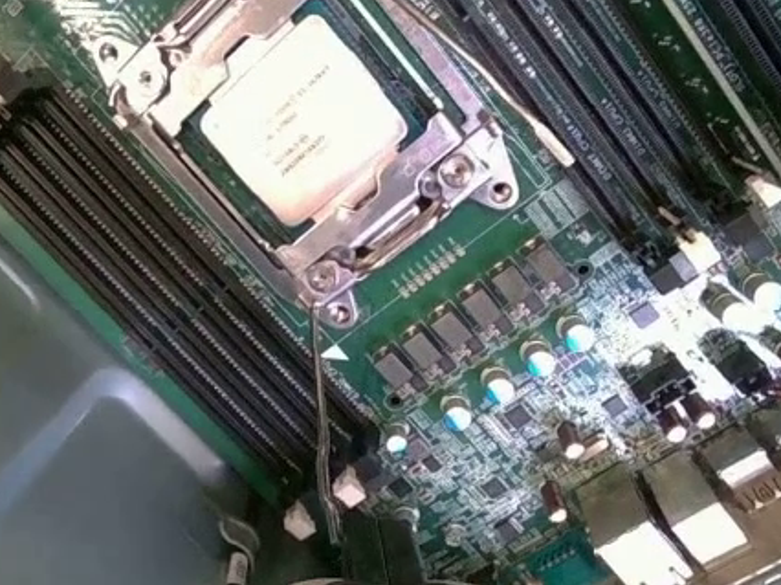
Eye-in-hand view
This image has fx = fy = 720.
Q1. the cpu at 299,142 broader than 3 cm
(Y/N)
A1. Y

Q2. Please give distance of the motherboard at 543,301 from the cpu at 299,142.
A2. I'd say 8.2 cm.

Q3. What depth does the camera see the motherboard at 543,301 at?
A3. Its depth is about 20.4 cm.

